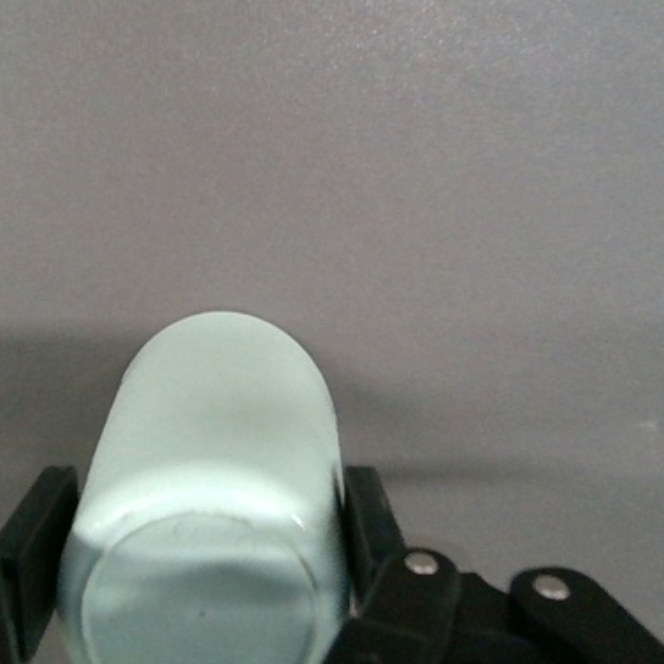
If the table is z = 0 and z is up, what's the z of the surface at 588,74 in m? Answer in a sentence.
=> It's 0.000 m up.
